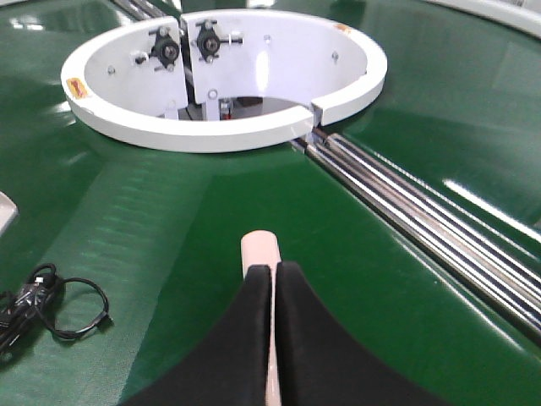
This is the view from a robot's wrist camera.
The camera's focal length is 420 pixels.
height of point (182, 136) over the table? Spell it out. Four centimetres.
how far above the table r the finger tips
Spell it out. Twenty-seven centimetres.
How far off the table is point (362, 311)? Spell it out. Zero centimetres.
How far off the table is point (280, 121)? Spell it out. Four centimetres.
